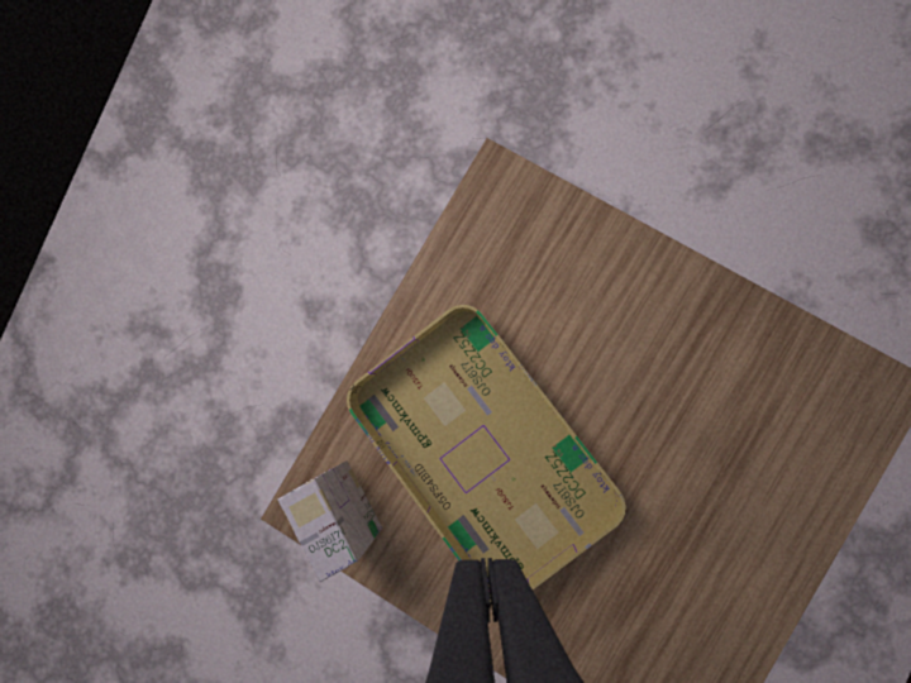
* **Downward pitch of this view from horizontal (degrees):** 85°
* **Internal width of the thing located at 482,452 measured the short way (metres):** 0.112 meters
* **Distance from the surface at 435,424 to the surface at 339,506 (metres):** 0.092 meters
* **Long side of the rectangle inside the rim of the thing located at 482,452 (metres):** 0.182 meters
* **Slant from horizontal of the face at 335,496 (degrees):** 90°
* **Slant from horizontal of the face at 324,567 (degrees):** 0°
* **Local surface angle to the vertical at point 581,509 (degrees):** 90°
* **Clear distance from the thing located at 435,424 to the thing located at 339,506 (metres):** 0.029 meters
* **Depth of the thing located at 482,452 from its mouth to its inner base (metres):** 0.023 meters
